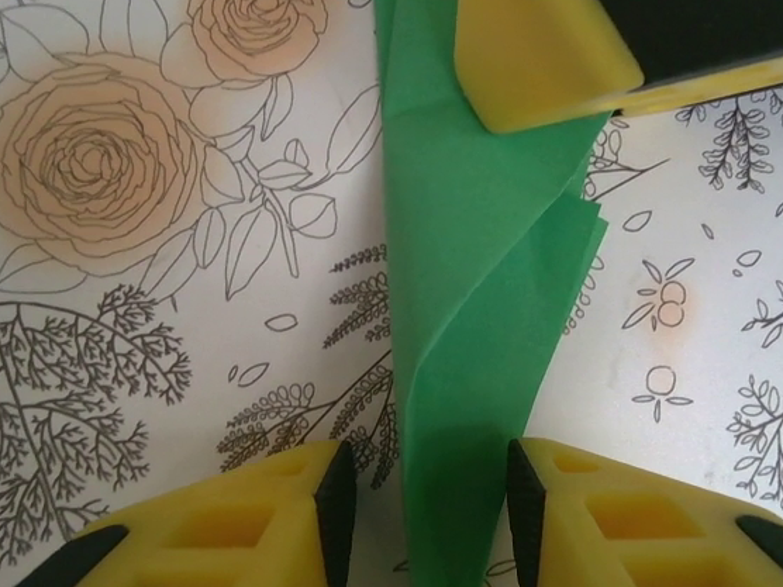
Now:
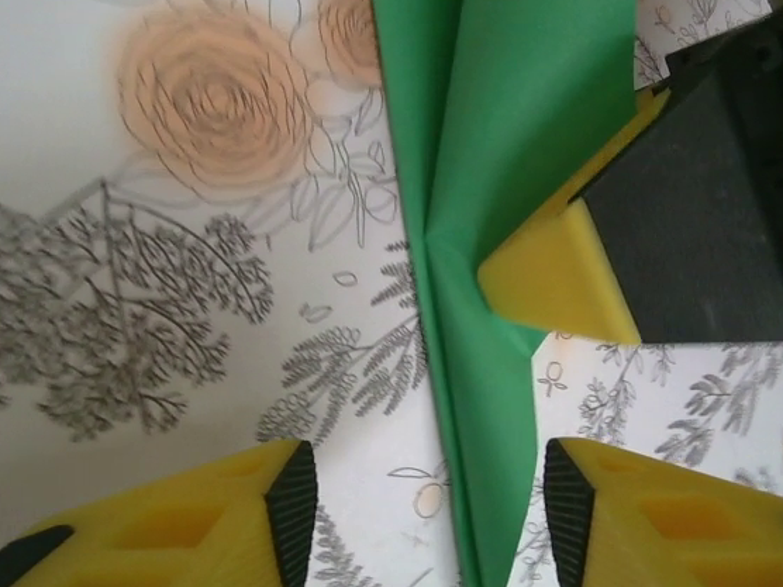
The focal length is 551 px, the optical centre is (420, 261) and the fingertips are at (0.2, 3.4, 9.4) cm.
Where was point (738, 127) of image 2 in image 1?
out of view
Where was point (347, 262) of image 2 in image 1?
[280, 301]
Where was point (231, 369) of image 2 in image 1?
[154, 462]
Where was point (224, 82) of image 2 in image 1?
[92, 138]
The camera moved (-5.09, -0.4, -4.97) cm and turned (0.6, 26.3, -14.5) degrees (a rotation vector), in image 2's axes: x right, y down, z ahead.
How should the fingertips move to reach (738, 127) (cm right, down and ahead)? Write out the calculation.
Match in image 1: out of view, so can't triangulate
Estimated depth ≈ 10.3 cm
Right of the camera = (x − centre x) × depth / focal length = (738 − 420) × 10.3 / 551 = 5.9 cm
Down from the camera = (y − centre y) × depth / focal length = (127 − 261) × 10.3 / 551 = -2.5 cm
From the fingertips = (right, down, depth) − fingertips = (5.9, -2.5, 10.3) − (0.2, 3.4, 9.4) = (5.7, -5.9, 0.9) cm
Between the fingers? no
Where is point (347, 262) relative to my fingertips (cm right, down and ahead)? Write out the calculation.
Match in image 1: (280, 301)
Lens distortion: small
Corrected for the turn = (280, 301) rotated by (-0.6, -26.3, 14.5) degrees = (-58, 234)
Shift in x = -58 − 347 = -405 px
Pixels from centre = -58 − 420 = -478 px
Depth = (focal length × move right − pixels from centre × move ahead) / shift = (551 × (-5.09) − (-478) × (-4.97)) / (-405) = (-2804.59 − 2375.66) / (-405) = -5180.25 / (-405) = 12.8 cm
Right of the camera = (x − centre x) × depth / focal length = (347 − 420) × 12.8 / 551 = -1.7 cm
Down from the camera = (y − centre y) × depth / focal length = (262 − 261) × 12.8 / 551 = 0.0 cm
From the fingertips = (right, down, depth) − fingertips = (-1.7, 0.0, 12.8) − (0.2, 3.4, 9.4) = (-1.9, -3.4, 3.4) cm
Between the fingers? no
